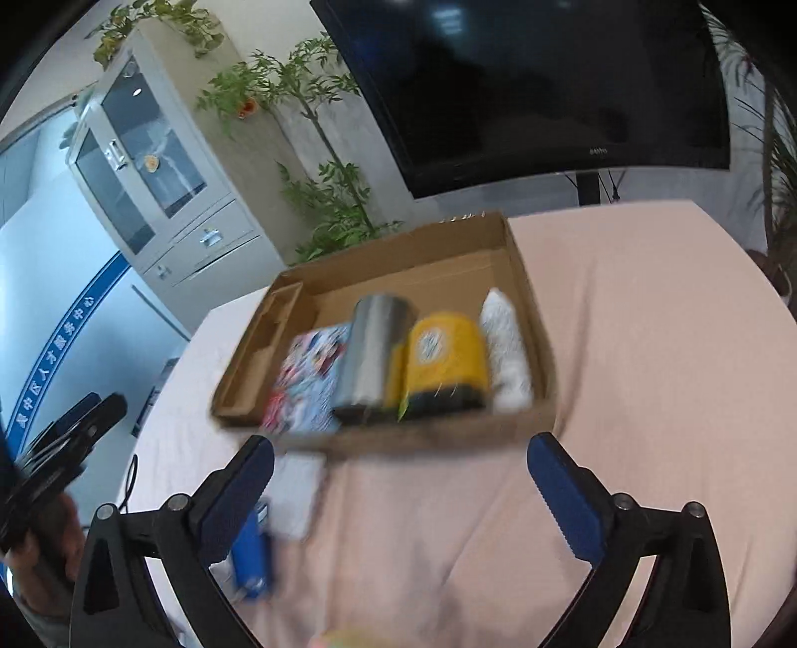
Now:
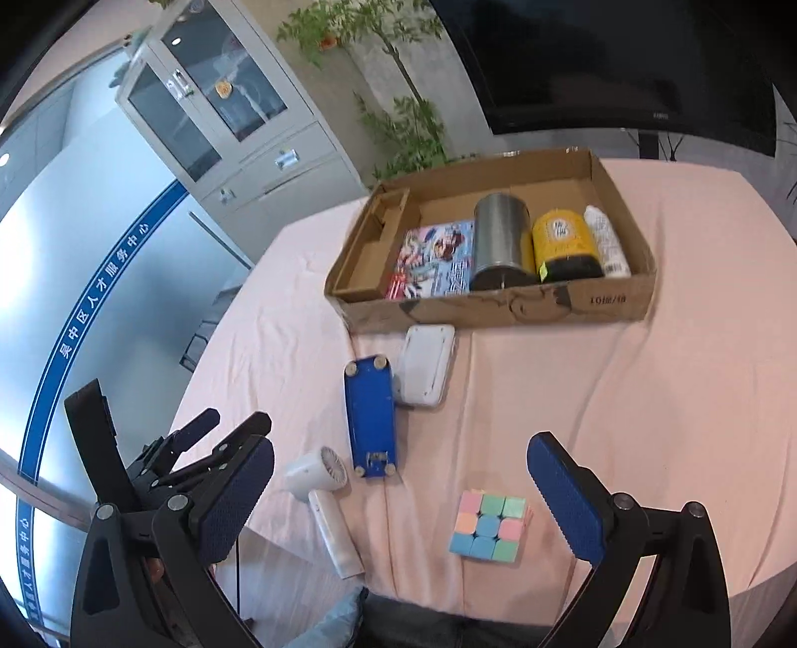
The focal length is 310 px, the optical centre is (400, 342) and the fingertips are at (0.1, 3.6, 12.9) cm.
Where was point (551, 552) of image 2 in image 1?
out of view
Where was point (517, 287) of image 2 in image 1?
[377, 425]
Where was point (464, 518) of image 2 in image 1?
out of view
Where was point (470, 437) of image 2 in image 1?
[337, 581]
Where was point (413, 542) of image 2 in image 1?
out of view
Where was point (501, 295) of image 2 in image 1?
[362, 431]
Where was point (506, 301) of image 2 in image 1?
[371, 436]
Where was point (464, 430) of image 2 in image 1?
[332, 572]
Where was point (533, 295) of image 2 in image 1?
[396, 433]
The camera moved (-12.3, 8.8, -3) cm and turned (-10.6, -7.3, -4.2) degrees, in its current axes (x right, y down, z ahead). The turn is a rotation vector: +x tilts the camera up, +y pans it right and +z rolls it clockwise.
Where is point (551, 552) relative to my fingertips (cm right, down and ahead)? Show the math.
Same point in image 1: out of view, so can't triangulate
Depth ≈ 23.0 cm
Right of the camera ≈ 15.2 cm
Down from the camera ≈ 20.9 cm
From the fingertips = (right, down, depth) − fingertips = (15.2, 20.9, 23.0) − (0.1, 3.6, 12.9) = (15.1, 17.3, 10.1) cm
If I closed now, would that point be between the fingertips? no
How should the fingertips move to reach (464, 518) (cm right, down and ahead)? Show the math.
Same point in image 1: out of view, so can't triangulate
Depth ≈ 26.1 cm
Right of the camera ≈ 6.2 cm
Down from the camera ≈ 17.0 cm
From the fingertips = (right, down, depth) − fingertips = (6.2, 17.0, 26.1) − (0.1, 3.6, 12.9) = (6.1, 13.4, 13.2) cm
If I closed now, would that point be between the fingertips? no
